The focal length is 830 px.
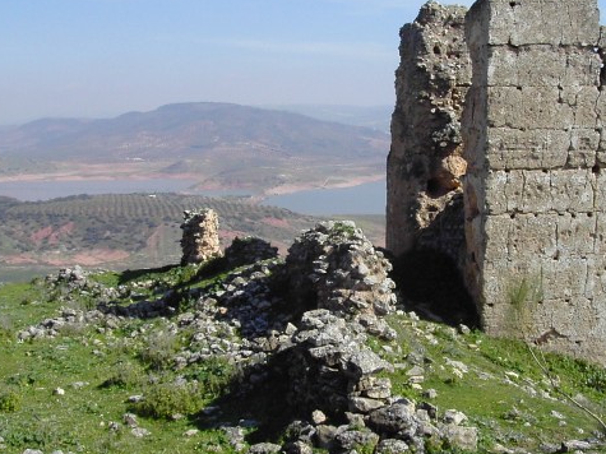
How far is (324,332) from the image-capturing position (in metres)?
10.8

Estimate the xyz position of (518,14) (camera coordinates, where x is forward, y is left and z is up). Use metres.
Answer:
(12.76, -3.35, 3.30)

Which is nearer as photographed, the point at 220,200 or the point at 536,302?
the point at 536,302

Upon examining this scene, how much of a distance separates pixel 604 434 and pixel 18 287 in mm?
15852

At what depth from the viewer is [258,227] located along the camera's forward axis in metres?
61.9

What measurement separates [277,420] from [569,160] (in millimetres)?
6409

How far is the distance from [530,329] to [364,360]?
4.56 m

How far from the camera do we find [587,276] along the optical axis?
44.0ft

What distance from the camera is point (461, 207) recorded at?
16223 mm

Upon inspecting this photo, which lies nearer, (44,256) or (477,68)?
(477,68)

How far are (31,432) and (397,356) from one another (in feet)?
16.2

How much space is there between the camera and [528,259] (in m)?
13.3

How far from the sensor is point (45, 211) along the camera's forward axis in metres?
74.4

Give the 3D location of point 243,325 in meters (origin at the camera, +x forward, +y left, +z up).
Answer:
(14.25, 1.02, -1.69)

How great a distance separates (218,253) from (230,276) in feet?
15.4

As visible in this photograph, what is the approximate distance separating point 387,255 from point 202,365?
228 inches

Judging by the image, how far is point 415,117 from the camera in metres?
16.7

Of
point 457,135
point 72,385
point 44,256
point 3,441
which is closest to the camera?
point 3,441

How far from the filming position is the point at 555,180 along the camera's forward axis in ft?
43.3

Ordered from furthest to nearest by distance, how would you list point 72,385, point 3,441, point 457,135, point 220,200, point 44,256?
1. point 220,200
2. point 44,256
3. point 457,135
4. point 72,385
5. point 3,441

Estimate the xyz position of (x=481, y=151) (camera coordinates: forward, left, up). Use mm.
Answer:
(13155, -2857, 1213)

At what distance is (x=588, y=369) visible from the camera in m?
13.3

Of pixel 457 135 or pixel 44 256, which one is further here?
pixel 44 256
